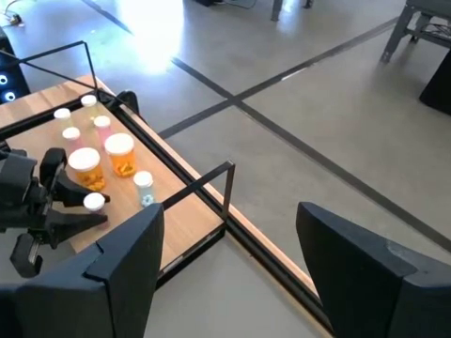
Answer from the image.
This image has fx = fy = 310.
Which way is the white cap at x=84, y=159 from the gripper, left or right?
left
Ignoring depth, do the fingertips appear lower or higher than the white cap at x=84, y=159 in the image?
lower
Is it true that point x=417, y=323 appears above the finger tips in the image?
no
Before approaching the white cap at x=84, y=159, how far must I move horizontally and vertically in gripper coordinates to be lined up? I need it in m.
left 0.200, down 0.091
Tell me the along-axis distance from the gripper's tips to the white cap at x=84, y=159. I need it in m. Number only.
0.341
